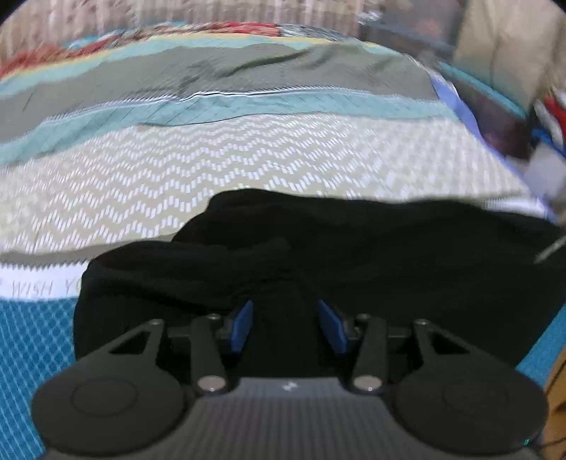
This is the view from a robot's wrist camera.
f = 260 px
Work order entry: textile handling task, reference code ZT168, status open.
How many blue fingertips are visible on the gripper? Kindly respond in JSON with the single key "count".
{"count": 2}

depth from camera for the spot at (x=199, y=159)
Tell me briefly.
About 0.317 metres from the camera.

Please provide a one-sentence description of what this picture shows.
A gripper with blue-tipped fingers is positioned before dark, crumpled fabric lying on a patterned cover with zigzag and coloured bands.

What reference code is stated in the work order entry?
ZT168

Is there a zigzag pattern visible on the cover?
Yes, there is.

